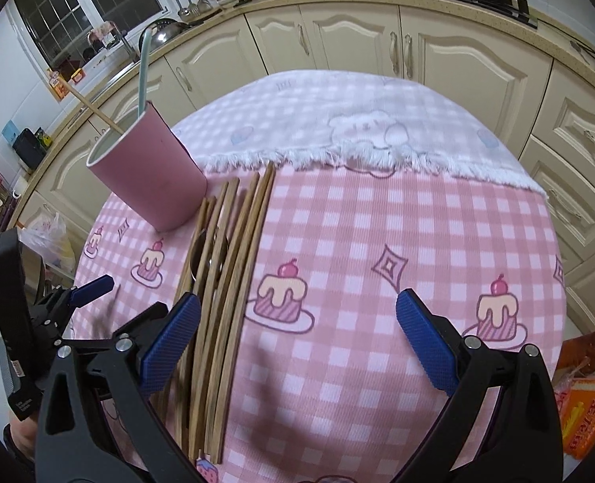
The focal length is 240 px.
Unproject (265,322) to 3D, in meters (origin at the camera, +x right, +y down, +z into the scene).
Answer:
(-0.022, 0.056, 0.161)

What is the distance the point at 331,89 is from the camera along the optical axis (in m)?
0.263

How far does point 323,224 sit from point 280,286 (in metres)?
0.056

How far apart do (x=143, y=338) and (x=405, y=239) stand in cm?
16.2

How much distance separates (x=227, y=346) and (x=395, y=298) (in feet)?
0.382

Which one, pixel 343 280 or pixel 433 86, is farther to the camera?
pixel 433 86

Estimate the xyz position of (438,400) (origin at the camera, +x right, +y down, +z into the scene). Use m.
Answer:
(0.084, 0.098, 0.106)

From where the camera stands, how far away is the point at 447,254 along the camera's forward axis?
0.146 meters

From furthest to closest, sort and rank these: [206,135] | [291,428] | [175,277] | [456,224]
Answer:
1. [206,135]
2. [175,277]
3. [456,224]
4. [291,428]

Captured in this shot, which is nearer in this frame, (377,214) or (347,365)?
(347,365)

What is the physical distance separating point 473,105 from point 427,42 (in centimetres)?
20.1

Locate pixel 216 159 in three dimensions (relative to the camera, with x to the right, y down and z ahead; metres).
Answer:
(-0.089, -0.089, 0.248)

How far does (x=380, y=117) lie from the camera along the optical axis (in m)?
0.215

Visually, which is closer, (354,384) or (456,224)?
(354,384)

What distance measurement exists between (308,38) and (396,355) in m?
0.986

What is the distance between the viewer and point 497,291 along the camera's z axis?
0.122m

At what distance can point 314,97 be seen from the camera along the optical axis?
26.2 centimetres

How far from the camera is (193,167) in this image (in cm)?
22.0

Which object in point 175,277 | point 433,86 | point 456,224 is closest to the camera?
point 456,224

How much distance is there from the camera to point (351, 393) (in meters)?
0.125

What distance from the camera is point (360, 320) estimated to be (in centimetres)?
14.5

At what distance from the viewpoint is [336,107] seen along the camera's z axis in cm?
24.2

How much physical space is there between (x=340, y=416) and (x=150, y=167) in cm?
22.8
